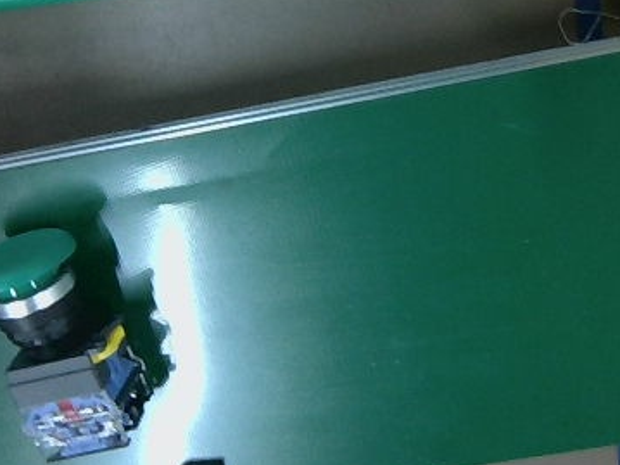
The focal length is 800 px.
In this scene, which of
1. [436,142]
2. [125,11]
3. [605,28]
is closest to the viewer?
[436,142]

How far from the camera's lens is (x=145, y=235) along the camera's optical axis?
0.30 meters

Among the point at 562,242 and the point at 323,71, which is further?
the point at 323,71

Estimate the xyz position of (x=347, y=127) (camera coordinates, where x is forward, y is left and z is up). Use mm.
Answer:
(275, -13, 36)

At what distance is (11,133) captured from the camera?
0.37m

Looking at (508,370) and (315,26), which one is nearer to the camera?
(508,370)

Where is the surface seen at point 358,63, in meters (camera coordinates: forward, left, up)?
(0.334, -0.020, 0.071)

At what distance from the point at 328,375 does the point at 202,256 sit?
6.5 centimetres

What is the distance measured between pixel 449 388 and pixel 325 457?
5.7cm

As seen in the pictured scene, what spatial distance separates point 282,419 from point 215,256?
7.0 cm

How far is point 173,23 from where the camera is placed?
34.0cm

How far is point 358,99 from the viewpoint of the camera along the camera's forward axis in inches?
10.88

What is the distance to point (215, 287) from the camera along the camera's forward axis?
30.4cm

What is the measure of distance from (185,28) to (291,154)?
9.4 centimetres

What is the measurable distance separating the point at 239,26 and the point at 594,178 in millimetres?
160

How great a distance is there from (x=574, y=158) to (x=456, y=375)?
3.68 inches

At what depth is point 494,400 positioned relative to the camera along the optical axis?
0.30m

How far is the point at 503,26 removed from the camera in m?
0.32

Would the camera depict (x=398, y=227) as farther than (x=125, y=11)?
No

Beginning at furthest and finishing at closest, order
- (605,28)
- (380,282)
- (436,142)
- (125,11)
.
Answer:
(125,11), (605,28), (380,282), (436,142)

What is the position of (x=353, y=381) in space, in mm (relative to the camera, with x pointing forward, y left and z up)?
(308, -17, -56)

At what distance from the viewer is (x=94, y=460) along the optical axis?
0.33 m

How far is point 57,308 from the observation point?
0.953 feet
